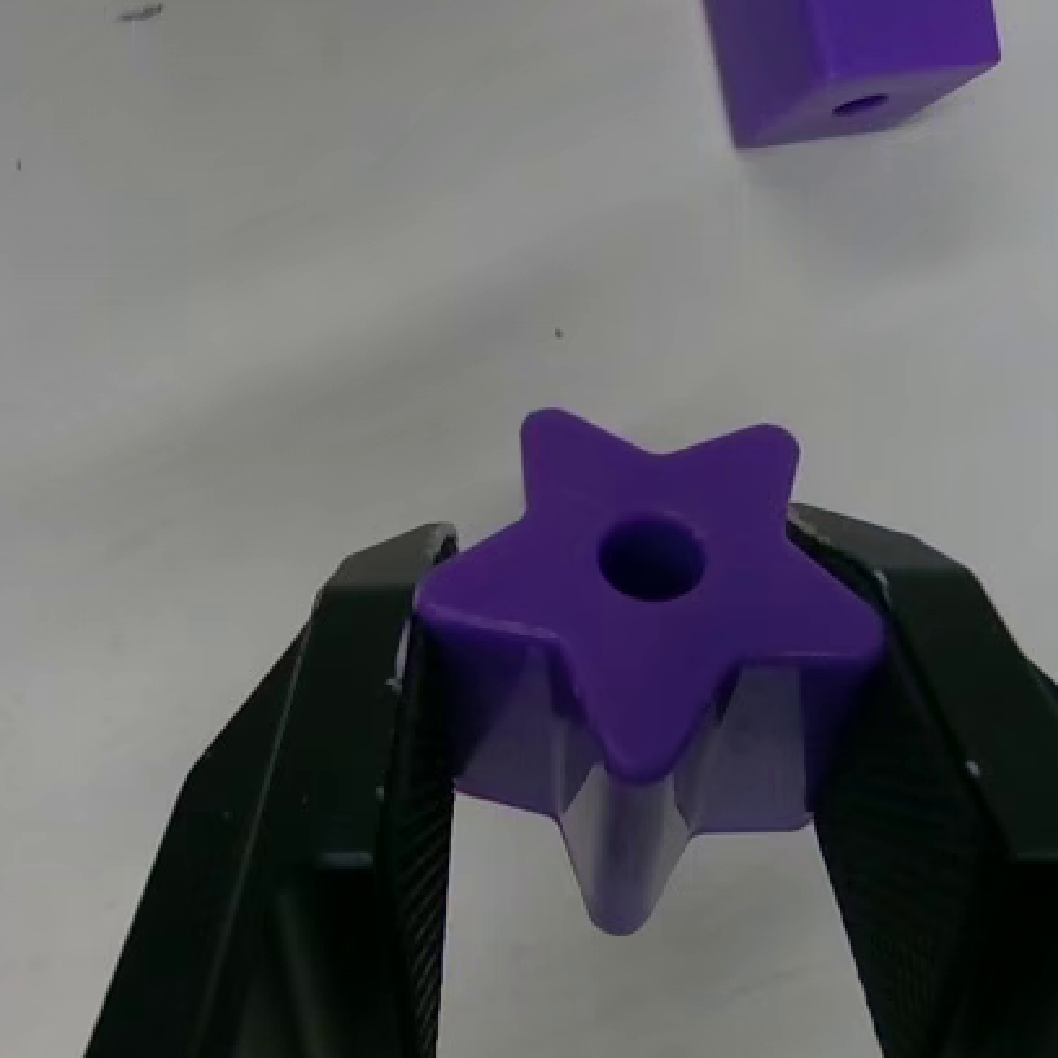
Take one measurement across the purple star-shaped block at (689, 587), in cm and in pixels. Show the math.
Physical size ≈ 3.8 cm
Edge pixels: (543, 816), (788, 433)
Size in the image = √((788 − 543)² + (816 − 433)²) = 455 px
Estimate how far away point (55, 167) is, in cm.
14.0
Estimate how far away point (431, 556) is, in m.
0.09
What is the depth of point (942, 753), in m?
0.06
